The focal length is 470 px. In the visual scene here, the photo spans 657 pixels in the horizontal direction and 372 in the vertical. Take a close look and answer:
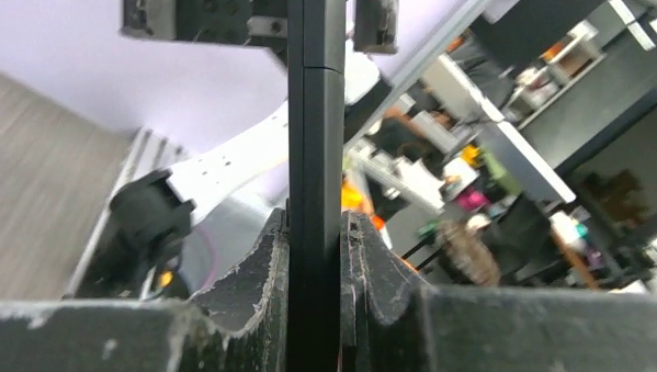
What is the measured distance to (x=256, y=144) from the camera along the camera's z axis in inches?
22.42

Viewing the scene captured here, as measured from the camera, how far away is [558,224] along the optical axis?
2.77 m

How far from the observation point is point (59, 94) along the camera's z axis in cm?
72.2

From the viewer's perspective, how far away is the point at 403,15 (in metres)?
0.73

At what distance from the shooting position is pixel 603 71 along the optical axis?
450.2cm

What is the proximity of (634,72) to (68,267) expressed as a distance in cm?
509.4

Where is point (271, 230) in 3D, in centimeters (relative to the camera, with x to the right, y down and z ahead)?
(-1.5, 1.1, 12.2)

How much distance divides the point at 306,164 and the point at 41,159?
2.093ft

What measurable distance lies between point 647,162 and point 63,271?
480.5 cm

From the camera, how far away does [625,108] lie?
14.206 ft

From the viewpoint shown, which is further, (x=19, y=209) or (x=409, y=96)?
(x=409, y=96)

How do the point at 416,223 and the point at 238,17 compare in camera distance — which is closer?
the point at 238,17

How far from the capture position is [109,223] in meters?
0.63

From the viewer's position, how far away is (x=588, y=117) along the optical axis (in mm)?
4492

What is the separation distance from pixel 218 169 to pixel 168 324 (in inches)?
20.61

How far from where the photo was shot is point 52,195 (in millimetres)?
599

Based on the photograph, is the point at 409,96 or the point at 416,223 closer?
the point at 409,96

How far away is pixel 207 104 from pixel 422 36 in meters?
0.37

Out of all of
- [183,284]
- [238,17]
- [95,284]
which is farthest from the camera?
[183,284]

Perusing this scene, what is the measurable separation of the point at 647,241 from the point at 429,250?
2236mm

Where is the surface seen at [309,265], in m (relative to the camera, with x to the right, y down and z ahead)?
(-0.004, 0.018, 0.111)

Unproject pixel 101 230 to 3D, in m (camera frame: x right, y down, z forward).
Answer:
(-0.294, 0.058, 0.615)

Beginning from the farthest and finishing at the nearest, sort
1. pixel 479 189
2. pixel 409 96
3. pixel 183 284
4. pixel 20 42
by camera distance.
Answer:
pixel 479 189, pixel 409 96, pixel 20 42, pixel 183 284
